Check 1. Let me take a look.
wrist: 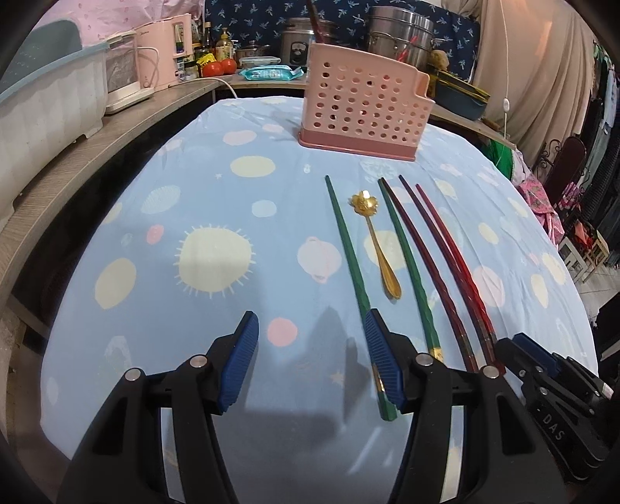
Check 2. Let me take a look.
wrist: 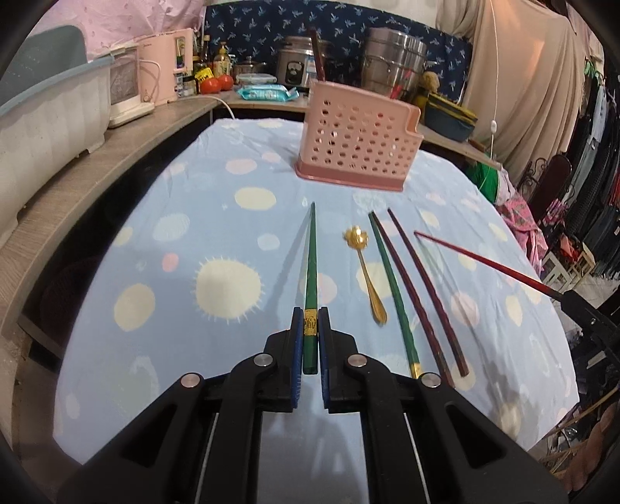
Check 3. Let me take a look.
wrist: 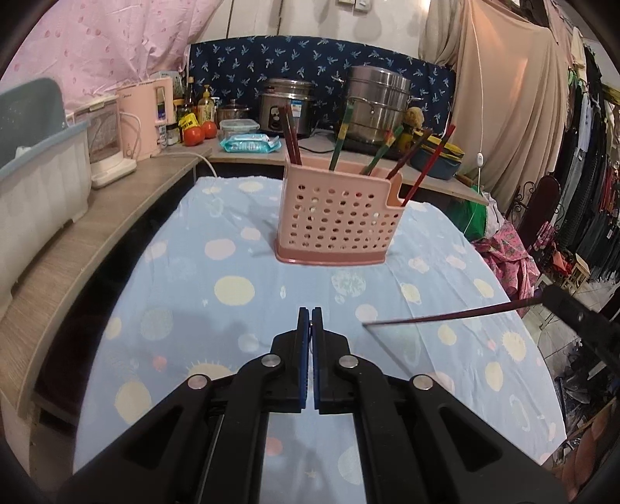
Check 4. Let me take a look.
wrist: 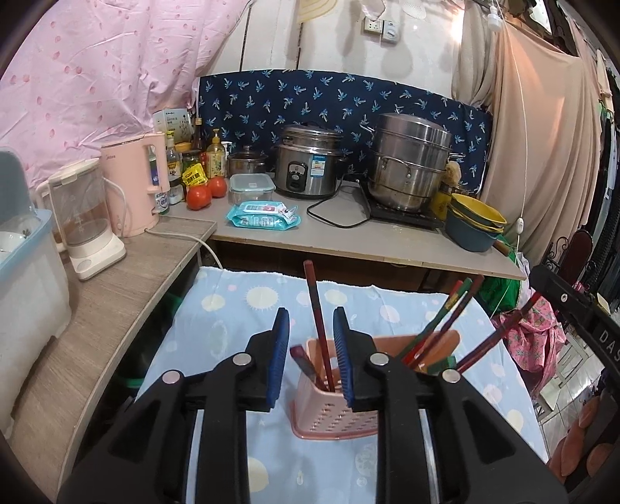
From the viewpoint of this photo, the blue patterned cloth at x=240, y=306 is 41.2 cm away.
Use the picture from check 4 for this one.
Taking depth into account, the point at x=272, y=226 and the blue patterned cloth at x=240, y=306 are 28.4 cm apart.
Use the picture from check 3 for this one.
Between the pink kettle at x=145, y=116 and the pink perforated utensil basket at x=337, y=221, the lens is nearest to the pink perforated utensil basket.
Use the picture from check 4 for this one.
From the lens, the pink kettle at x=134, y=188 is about 44.3 cm away.
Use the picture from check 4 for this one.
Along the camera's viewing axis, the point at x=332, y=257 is 64.2 cm out.
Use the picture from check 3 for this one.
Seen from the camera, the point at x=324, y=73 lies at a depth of 95.6 cm.
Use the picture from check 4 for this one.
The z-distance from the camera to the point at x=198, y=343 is 32.9 cm.
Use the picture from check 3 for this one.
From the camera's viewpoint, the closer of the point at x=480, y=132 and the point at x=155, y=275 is the point at x=155, y=275.
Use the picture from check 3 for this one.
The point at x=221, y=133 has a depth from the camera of 91.9 cm.
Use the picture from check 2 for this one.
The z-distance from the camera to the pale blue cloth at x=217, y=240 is 23.7 cm.
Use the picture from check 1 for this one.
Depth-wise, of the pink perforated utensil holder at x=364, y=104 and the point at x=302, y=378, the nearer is the point at x=302, y=378.
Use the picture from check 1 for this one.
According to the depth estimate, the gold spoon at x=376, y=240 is 20.6 cm from the camera.
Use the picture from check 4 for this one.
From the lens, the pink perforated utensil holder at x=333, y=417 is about 19.5 cm away.
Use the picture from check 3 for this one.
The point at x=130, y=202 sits 35.7 cm from the camera.
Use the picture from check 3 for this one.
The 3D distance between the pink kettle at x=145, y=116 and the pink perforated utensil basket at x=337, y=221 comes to 63.6 cm.
